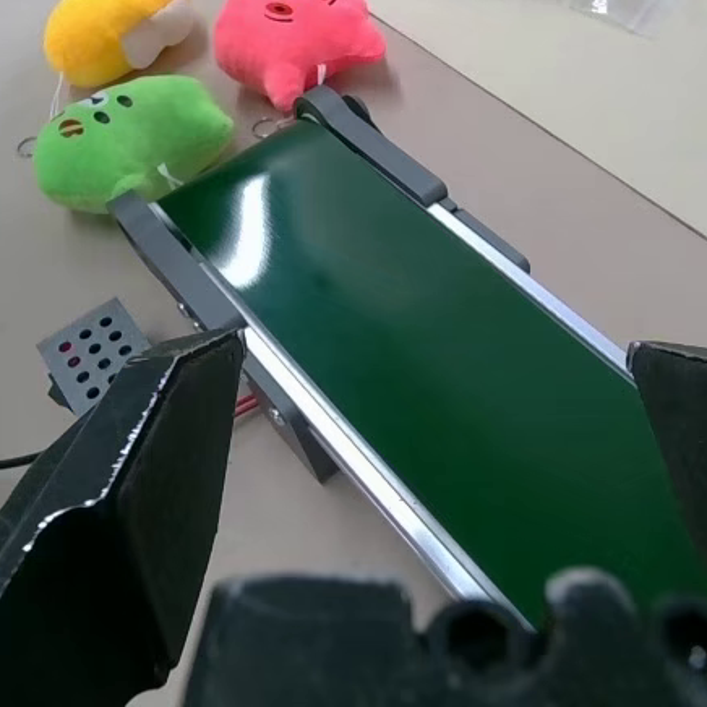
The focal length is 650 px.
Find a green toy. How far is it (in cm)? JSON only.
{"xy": [143, 135], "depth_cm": 32.0}
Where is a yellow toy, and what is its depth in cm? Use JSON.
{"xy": [111, 26], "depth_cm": 38.6}
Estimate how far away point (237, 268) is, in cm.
24.1
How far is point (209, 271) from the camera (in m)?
0.241
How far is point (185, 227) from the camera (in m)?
0.255
